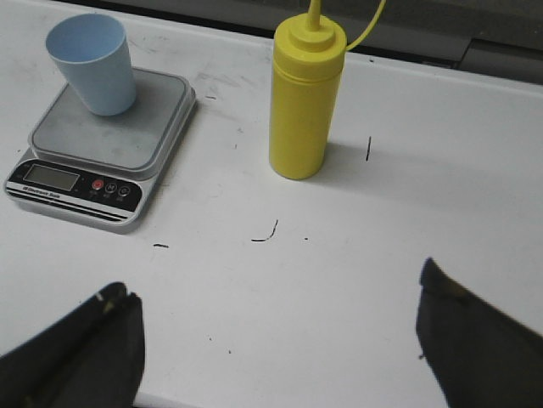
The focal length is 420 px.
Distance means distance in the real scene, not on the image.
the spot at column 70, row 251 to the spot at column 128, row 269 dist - 6 centimeters.
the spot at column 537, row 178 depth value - 49 centimeters.
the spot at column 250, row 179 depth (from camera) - 47 centimeters.
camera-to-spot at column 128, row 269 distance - 41 centimeters.
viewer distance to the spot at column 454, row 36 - 55 centimeters.
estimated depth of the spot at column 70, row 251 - 42 centimeters.
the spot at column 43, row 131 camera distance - 46 centimeters.
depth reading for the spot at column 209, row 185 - 47 centimeters.
